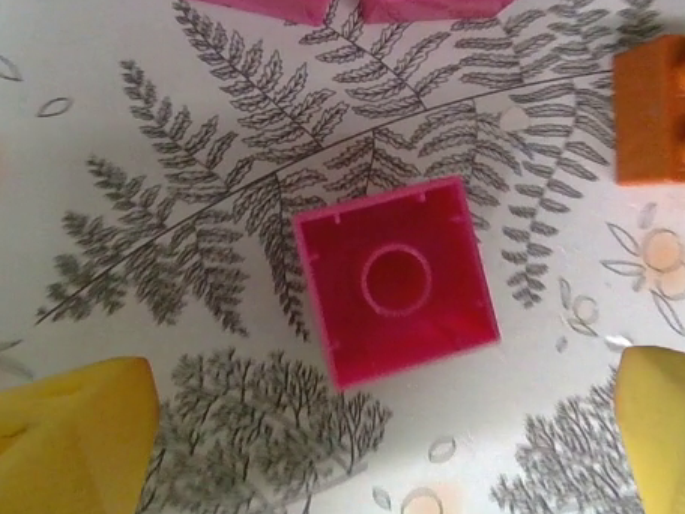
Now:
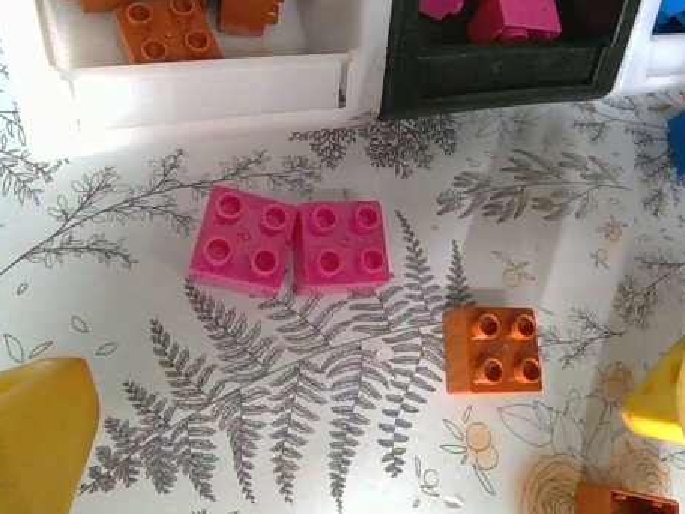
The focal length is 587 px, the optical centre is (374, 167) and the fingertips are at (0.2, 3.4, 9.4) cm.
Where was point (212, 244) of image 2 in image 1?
out of view
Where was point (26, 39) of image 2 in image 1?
out of view
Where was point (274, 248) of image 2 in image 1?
out of view
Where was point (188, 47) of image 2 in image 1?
out of view
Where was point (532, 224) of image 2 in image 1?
out of view
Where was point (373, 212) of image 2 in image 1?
out of view
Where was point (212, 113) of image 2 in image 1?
out of view
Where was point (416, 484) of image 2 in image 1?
[563, 318]
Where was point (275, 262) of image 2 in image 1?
out of view
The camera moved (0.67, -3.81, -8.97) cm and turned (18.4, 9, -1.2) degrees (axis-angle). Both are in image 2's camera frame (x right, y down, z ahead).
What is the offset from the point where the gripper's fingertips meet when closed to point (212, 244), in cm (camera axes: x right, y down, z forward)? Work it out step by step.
Same point in image 1: out of view, so can't triangulate
Estimated depth ≈ 19.7 cm
Right of the camera = (x - centre x) * depth / focal length = (212 - 374) * 19.7 / 587 = -5.4 cm
Down from the camera = (y - centre y) * depth / focal length = (244 - 167) * 19.7 / 587 = 2.6 cm
Offset = (right, down, depth) - fingertips = (-5.4, 2.6, 19.7) - (0.2, 3.4, 9.4) = (-5.6, -0.8, 10.3) cm
Would closing now pinch that exact spot? no
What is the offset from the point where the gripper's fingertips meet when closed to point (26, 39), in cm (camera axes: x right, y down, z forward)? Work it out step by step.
Same point in image 1: out of view, so can't triangulate
Estimated depth ≈ 16.5 cm
Right of the camera = (x - centre x) * depth / focal length = (26 - 374) * 16.5 / 587 = -9.8 cm
Down from the camera = (y - centre y) * depth / focal length = (39 - 167) * 16.5 / 587 = -3.6 cm
Offset = (right, down, depth) - fingertips = (-9.8, -3.6, 16.5) - (0.2, 3.4, 9.4) = (-10.0, -7.0, 7.1) cm
Would closing now pinch that exact spot? no
